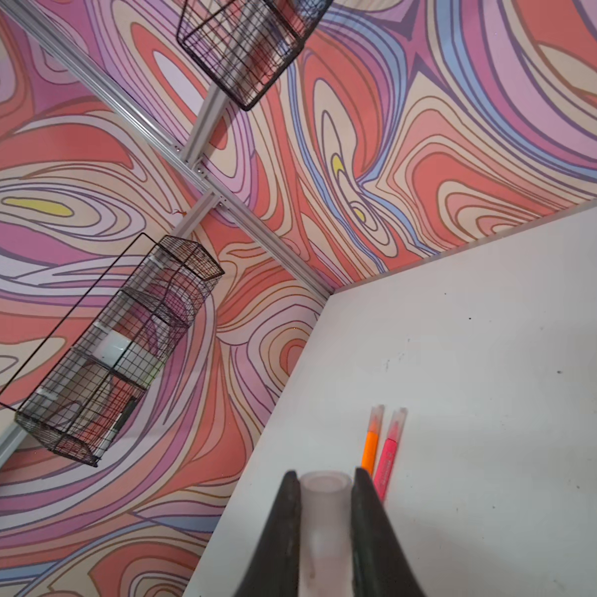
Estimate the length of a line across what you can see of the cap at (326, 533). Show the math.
True span ~ 1.0 cm
Edge pixels: (300, 533), (349, 533)
Span in the image = 349 - 300 = 49 px
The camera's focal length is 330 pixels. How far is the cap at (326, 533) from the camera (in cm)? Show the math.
Depth = focal length * true span / span in the image = 330 * 1.0 / 49 = 6.7 cm
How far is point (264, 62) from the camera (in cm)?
48.3
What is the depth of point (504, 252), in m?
0.50
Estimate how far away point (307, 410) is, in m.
0.64
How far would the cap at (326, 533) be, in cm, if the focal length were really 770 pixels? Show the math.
Depth = focal length * true span / span in the image = 770 * 1.0 / 49 = 15.7 cm
